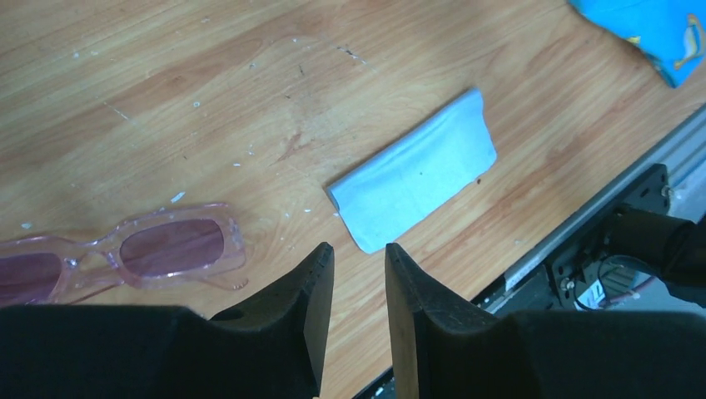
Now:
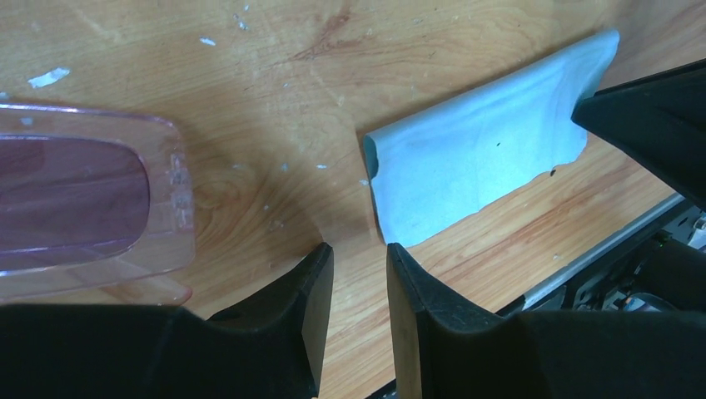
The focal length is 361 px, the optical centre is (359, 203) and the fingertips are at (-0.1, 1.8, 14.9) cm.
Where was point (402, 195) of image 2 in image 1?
[363, 217]
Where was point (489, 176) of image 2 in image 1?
[423, 194]
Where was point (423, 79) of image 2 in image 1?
[354, 150]
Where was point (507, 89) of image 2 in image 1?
[409, 141]
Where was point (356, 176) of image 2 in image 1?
[330, 212]
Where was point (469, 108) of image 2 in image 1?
[387, 158]
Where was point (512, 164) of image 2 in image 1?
[438, 183]
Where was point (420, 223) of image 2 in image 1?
[381, 233]
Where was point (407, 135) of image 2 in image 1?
[350, 182]
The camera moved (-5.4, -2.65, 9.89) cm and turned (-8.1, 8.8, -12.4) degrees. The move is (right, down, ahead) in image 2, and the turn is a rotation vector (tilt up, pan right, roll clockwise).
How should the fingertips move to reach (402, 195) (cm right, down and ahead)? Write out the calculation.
In image 1: (363, 217)
Lens distortion: small
With the camera's turn undone = (363, 217) rotated by (8.1, -8.8, 12.4) degrees = (310, 160)
Disparity in x = 310 - 402 = -92 px
Pixels from centre = 310 - 359 = -49 px
Depth = (focal length × move right - pixels from centre × move ahead) / disparity = (361 × (-5.4) - (-49) × 9.89) / (-92) = (-1949.4 - (-484.61)) / (-92) = -1464.79 / (-92) = 15.9 cm
Right of the camera = (x - centre x) × depth / focal length = (402 - 359) × 15.9 / 361 = 1.9 cm
Down from the camera = (y - centre y) × depth / focal length = (195 - 203) × 15.9 / 361 = -0.4 cm
Offset = (right, down, depth) - fingertips = (1.9, -0.4, 15.9) - (-0.1, 1.8, 14.9) = (2.0, -2.2, 1.0) cm
Would closing now pinch that exact spot? no
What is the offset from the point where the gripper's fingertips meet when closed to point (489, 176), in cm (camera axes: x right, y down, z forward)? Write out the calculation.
In image 1: (423, 194)
Lens distortion: small
With the camera's turn undone = (423, 194) rotated by (8.1, -8.8, 12.4) degrees = (374, 151)
Disparity in x = 374 - 489 = -115 px
Pixels from centre = 374 - 359 = 15 px
Depth = (focal length × move right - pixels from centre × move ahead) / disparity = (361 × (-5.4) - 15 × 9.89) / (-115) = (-1949.4 - 148.35) / (-115) = -2097.75 / (-115) = 18.2 cm
Right of the camera = (x - centre x) × depth / focal length = (489 - 359) × 18.2 / 361 = 6.6 cm
Down from the camera = (y - centre y) × depth / focal length = (176 - 203) × 18.2 / 361 = -1.4 cm
Offset = (right, down, depth) - fingertips = (6.6, -1.4, 18.2) - (-0.1, 1.8, 14.9) = (6.7, -3.2, 3.3) cm
Would closing now pinch that exact spot? no
